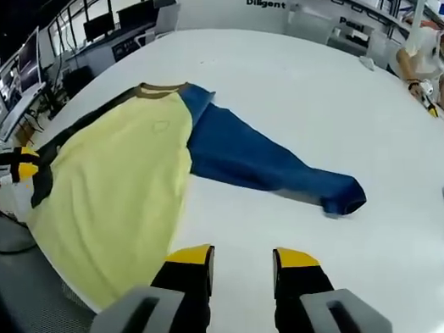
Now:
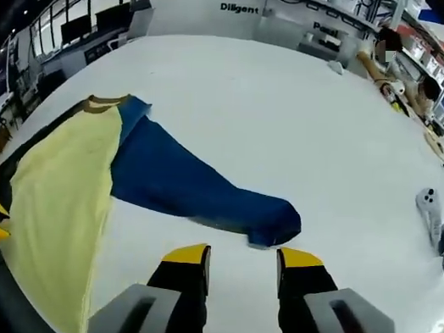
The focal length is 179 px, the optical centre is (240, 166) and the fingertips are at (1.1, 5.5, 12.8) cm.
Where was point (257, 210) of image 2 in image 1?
[329, 185]
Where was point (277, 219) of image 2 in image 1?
[346, 192]
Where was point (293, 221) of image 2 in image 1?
[359, 193]
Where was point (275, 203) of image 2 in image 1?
[343, 179]
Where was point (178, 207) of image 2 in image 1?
[261, 182]
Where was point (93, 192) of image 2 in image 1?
[170, 170]
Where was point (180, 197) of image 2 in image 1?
[263, 174]
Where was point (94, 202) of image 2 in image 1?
[173, 179]
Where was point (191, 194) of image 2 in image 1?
[274, 171]
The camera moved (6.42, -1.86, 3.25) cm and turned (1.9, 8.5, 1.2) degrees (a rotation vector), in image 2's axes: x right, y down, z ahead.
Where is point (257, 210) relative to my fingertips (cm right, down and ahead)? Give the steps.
In image 1: (329, 185)
Lens distortion: too large to triangulate
Depth ≈ 18.3 cm
Right of the camera = (x - centre x) * depth / focal length = (257 - 240) * 18.3 / 179 = 1.7 cm
Down from the camera = (y - centre y) * depth / focal length = (210 - 166) * 18.3 / 179 = 4.5 cm
Offset = (right, down, depth) - fingertips = (1.7, 4.5, 18.3) - (1.1, 5.5, 12.8) = (0.6, -1.0, 5.5) cm
If I closed now, would that point be between the fingertips? no
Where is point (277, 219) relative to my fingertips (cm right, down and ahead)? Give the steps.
In image 1: (346, 192)
Lens distortion: too large to triangulate
Depth ≈ 17.7 cm
Right of the camera ≈ 3.9 cm
Down from the camera ≈ 5.5 cm
Offset = (right, down, depth) - fingertips = (3.9, 5.5, 17.7) - (1.1, 5.5, 12.8) = (2.8, 0.0, 4.9) cm
If I closed now, would that point be between the fingertips? no
